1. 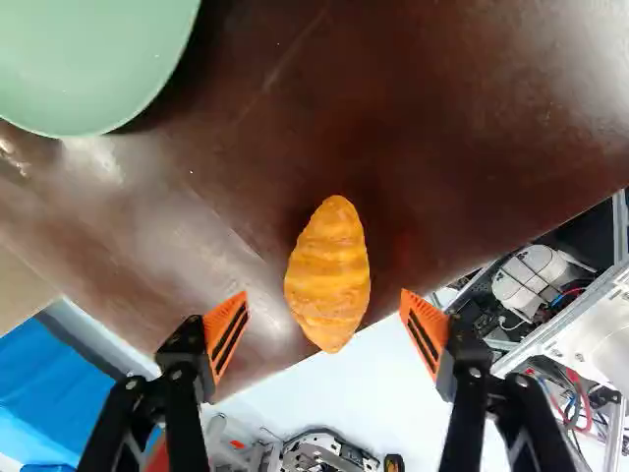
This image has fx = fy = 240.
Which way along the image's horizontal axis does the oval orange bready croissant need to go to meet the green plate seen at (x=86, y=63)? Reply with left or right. left
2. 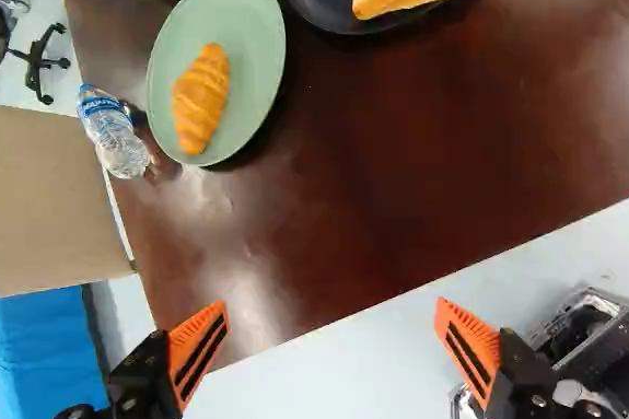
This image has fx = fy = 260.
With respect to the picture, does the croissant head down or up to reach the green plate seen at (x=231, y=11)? up
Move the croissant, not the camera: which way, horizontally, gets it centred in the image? right
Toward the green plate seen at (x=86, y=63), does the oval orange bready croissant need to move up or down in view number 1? up
